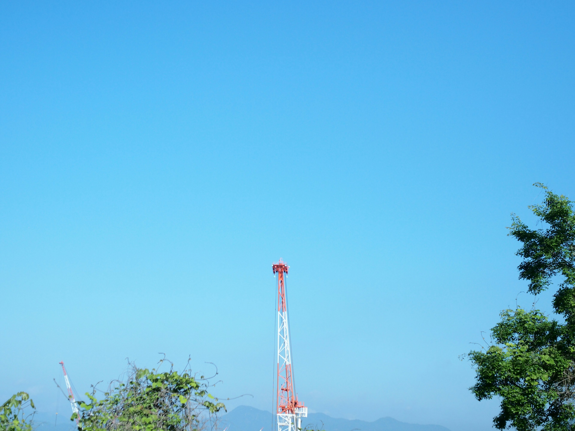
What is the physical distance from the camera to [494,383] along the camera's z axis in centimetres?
1836

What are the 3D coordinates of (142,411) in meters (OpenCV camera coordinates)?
(-2.48, 3.35, 8.95)

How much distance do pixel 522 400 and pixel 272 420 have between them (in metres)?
26.4

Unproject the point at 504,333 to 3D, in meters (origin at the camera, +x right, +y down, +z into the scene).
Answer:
(8.29, 4.50, 19.95)

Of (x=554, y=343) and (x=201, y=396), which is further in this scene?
(x=554, y=343)

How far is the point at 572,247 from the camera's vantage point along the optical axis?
19.9 m

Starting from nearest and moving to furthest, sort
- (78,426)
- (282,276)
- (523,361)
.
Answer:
(78,426)
(523,361)
(282,276)

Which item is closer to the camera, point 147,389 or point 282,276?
point 147,389

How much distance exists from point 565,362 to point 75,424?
15646mm

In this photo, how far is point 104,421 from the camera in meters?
8.95

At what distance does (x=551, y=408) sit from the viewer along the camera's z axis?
17984 millimetres

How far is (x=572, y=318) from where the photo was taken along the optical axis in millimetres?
19000

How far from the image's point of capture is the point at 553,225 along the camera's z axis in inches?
809

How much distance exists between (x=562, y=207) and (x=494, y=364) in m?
6.74

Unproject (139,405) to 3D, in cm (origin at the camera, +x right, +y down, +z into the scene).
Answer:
(-256, 329, 907)

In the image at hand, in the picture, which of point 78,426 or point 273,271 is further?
point 273,271

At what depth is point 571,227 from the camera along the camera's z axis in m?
20.0

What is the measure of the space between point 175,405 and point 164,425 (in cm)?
38

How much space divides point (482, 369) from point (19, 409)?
15063 millimetres

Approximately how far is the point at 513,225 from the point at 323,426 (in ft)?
52.0

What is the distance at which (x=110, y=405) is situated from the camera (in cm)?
917

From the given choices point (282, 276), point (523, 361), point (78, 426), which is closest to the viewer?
point (78, 426)

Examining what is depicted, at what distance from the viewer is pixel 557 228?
803 inches
